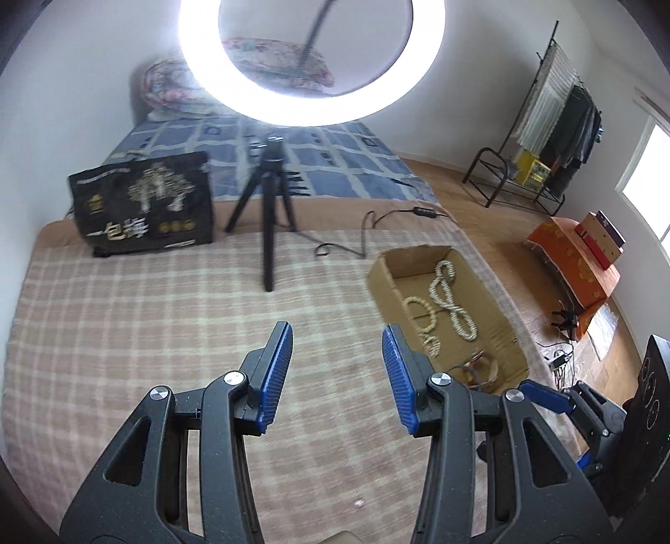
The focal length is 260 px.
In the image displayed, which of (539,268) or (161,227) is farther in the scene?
(539,268)

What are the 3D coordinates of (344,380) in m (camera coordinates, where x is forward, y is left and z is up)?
(0.286, -0.011, -0.138)

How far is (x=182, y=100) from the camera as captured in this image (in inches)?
26.34

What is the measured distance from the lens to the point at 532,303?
1031 mm

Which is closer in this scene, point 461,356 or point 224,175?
point 461,356

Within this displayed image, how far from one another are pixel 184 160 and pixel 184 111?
0.711 metres

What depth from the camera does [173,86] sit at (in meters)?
0.614

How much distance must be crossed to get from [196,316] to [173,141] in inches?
24.83

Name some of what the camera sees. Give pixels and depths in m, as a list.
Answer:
- black tripod [270, 209]: 0.310 m
- black printed bag [143, 205]: 0.282 m
- open cardboard box [379, 285]: 0.355 m
- figure eight [447, 291]: 0.412 m

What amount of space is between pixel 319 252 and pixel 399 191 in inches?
14.71

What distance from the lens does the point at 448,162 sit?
1.908 meters

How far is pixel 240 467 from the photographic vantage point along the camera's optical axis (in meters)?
0.045

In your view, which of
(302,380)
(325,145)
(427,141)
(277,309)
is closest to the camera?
(302,380)

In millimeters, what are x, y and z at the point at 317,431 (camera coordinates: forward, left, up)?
(236, 20, -180)

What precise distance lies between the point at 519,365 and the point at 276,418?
13.67 inches

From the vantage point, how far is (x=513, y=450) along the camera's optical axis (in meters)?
0.042

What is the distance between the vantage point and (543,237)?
4.167 feet

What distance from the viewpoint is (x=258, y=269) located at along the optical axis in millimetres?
365
